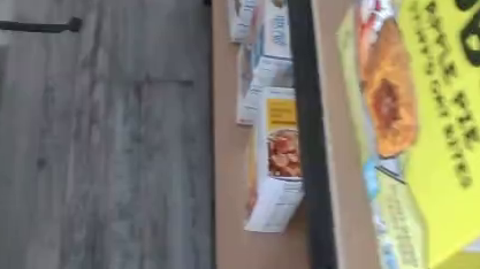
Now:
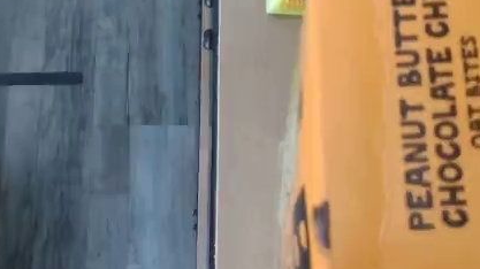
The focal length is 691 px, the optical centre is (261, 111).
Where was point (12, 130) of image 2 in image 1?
out of view
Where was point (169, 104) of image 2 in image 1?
out of view
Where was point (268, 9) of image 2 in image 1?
out of view
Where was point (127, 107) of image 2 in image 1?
out of view
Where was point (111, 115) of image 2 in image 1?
out of view
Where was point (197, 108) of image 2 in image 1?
out of view
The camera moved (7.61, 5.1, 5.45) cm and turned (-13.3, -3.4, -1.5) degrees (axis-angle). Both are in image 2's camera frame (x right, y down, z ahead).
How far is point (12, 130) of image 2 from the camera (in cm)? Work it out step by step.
Same point in image 1: out of view, so can't triangulate
Depth ≈ 97.3 cm
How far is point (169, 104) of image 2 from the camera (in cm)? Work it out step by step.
Same point in image 1: out of view, so can't triangulate
Depth ≈ 100.1 cm
